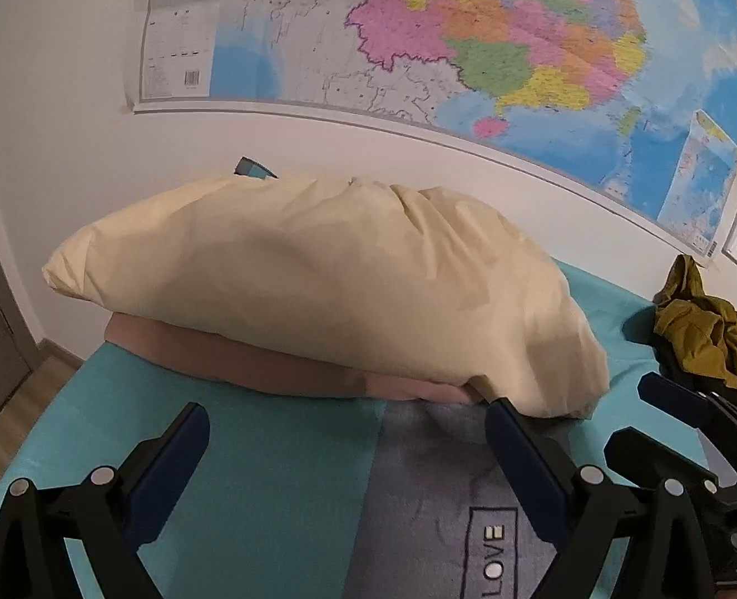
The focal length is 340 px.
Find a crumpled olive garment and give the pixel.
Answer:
[706, 325]

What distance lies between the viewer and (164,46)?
29.8 cm

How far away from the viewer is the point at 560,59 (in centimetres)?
27.4

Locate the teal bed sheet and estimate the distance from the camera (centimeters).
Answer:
(261, 481), 17.1 centimeters

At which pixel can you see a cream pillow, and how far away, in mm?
[317, 292], 212 mm

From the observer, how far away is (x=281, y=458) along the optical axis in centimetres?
18.7

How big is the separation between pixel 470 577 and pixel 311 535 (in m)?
0.10

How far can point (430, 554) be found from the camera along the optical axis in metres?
0.15

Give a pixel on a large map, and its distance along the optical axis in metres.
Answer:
(456,36), 0.282 metres

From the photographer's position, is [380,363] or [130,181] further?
[130,181]

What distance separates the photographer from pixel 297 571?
13.3 cm

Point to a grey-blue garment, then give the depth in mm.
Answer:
(434, 509), 178 mm

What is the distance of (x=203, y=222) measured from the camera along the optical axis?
0.853 ft

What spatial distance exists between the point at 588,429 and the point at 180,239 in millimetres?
383

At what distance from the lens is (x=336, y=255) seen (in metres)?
0.23

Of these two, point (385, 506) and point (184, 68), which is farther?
point (184, 68)

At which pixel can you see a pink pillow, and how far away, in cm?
[261, 364], 22.1 cm

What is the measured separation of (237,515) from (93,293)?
215mm

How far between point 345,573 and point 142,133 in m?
0.57

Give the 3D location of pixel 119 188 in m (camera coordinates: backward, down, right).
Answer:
(-0.455, -0.196, -0.427)

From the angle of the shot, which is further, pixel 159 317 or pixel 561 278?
pixel 561 278

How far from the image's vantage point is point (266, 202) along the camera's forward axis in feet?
0.93

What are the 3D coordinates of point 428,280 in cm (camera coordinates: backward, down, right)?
(-23.0, -1.3, 4.1)
